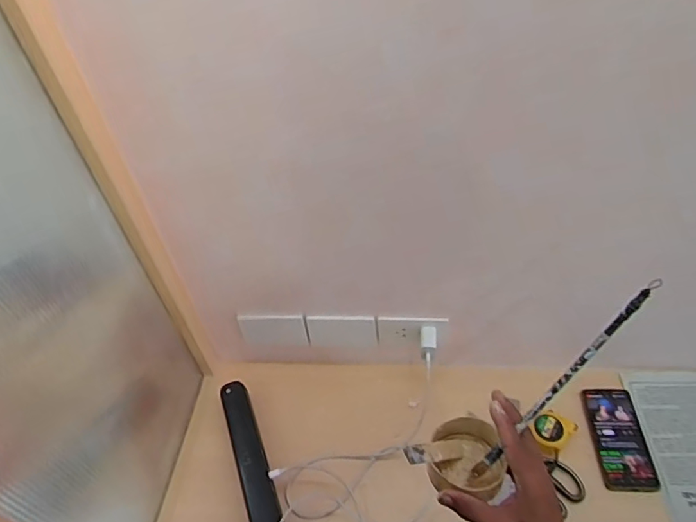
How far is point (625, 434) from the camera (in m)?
0.81
